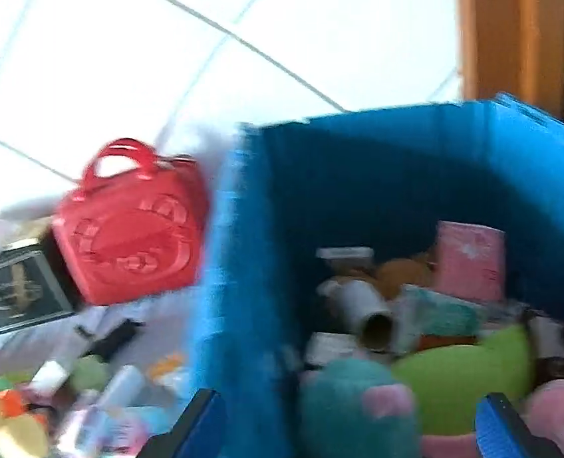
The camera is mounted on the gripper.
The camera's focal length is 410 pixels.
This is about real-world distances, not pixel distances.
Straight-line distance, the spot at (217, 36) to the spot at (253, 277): 59.2 cm.
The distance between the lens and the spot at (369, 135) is 57.5 cm.
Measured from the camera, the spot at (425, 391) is 28.7 cm away.
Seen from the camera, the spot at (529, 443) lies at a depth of 7.1 cm.
